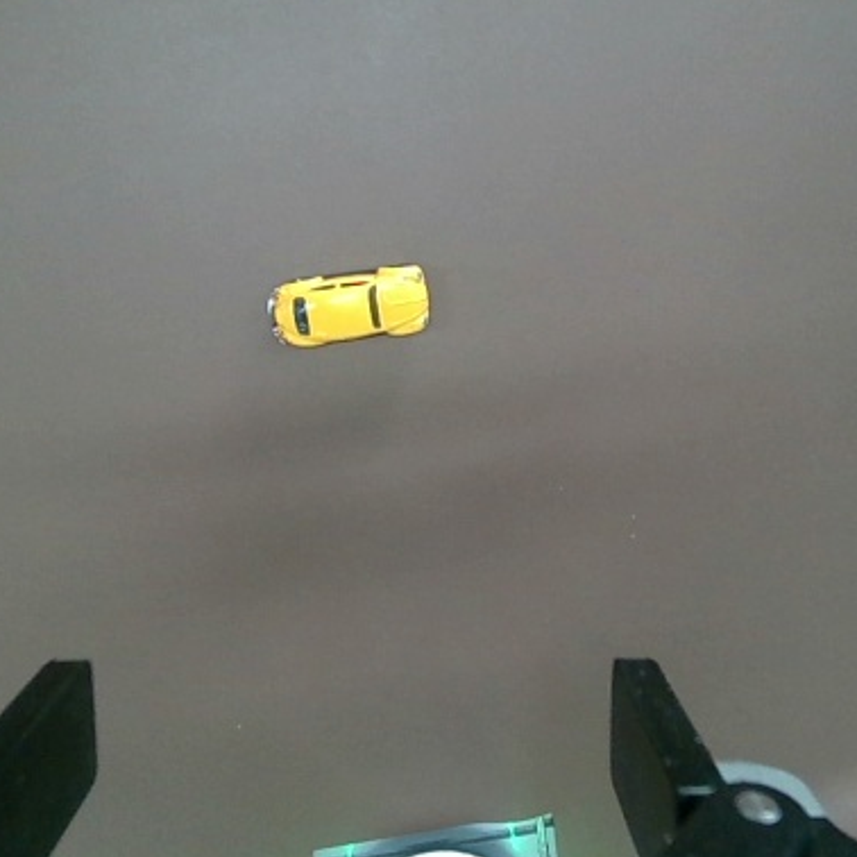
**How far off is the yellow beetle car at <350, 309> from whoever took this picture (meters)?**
0.593 meters

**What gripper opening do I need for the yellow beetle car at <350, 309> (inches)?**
1.8 inches

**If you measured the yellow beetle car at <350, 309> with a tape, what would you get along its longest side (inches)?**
4.2 inches

